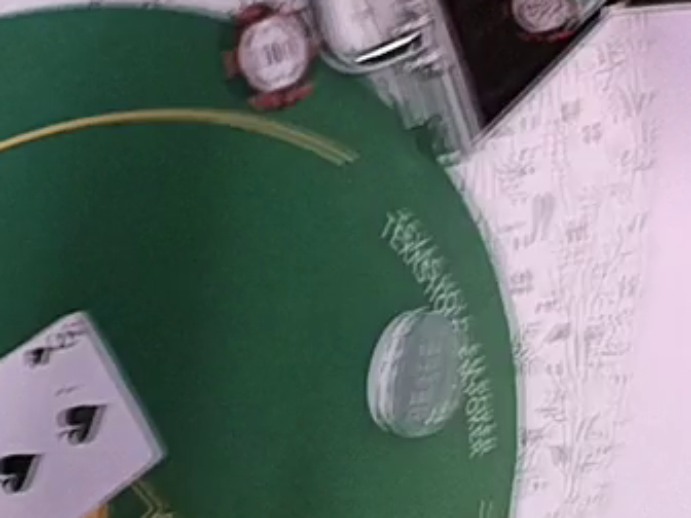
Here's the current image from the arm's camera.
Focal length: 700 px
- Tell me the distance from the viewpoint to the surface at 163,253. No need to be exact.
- The range from the camera to the surface at 163,253 is 0.23 meters.
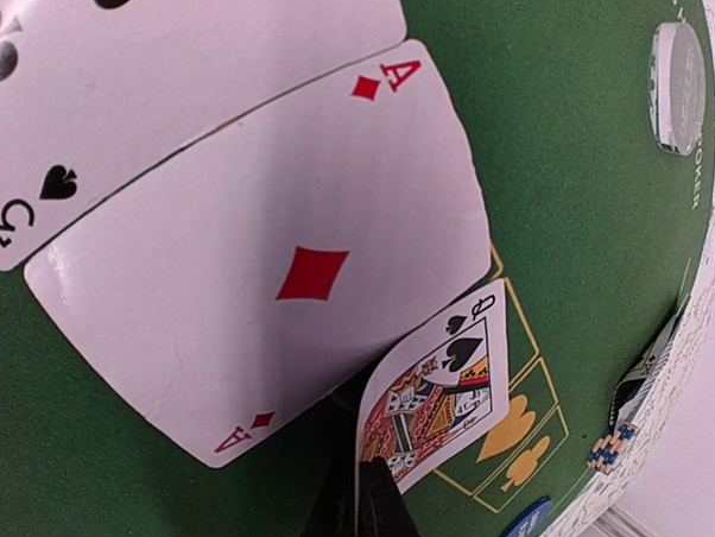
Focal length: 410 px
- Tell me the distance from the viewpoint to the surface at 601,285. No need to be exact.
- The range from the camera to the surface at 601,285 is 0.14 meters.
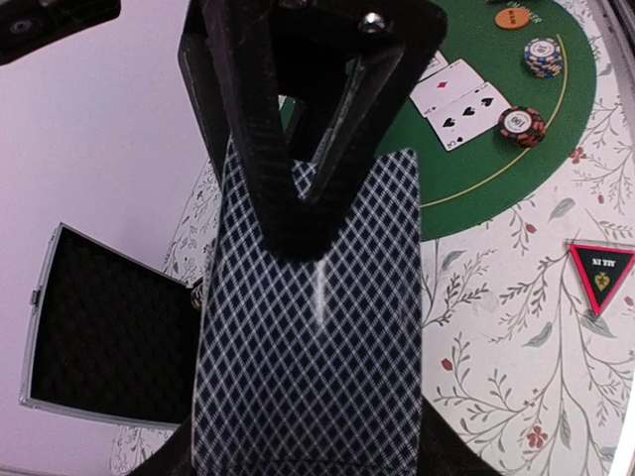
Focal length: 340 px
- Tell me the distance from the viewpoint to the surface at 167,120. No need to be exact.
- The range from the camera to the surface at 167,120 is 0.60 meters.
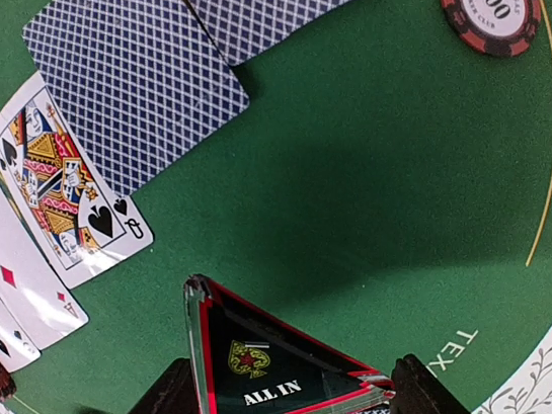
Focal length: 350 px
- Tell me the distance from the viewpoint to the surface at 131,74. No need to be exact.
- The range from the camera to the surface at 131,74 is 0.11 meters.
